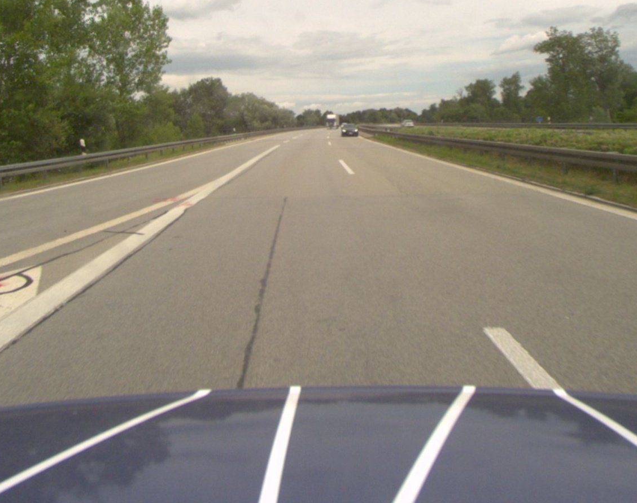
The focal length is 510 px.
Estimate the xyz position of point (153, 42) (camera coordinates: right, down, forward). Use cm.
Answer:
(-964, -1200, 2758)

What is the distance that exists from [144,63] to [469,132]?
18.6m

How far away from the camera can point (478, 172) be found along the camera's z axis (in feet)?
49.9

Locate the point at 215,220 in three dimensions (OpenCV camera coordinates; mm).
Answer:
(-1798, -551, 8879)

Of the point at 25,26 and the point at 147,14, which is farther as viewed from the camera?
the point at 147,14

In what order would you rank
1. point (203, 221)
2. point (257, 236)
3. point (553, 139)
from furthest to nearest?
point (553, 139), point (203, 221), point (257, 236)

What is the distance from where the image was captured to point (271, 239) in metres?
7.55

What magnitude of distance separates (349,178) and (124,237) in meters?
7.67

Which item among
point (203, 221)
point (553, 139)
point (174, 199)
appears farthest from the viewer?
point (553, 139)

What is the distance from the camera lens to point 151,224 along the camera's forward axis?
8.88m

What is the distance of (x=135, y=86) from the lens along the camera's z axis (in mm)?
30215

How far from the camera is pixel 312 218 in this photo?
8921mm

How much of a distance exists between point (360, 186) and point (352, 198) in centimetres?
191

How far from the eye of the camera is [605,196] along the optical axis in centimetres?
979

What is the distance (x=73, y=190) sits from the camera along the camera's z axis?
14.3m

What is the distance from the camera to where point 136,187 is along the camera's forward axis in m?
14.3

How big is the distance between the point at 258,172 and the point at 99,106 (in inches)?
320

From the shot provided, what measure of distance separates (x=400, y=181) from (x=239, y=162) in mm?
9857

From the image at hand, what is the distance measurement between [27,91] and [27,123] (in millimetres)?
2580

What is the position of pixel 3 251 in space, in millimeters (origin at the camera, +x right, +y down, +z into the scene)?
(-4442, -13, 7224)

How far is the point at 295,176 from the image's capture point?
1488 cm

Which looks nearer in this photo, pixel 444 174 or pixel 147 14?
pixel 444 174

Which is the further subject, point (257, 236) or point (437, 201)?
point (437, 201)
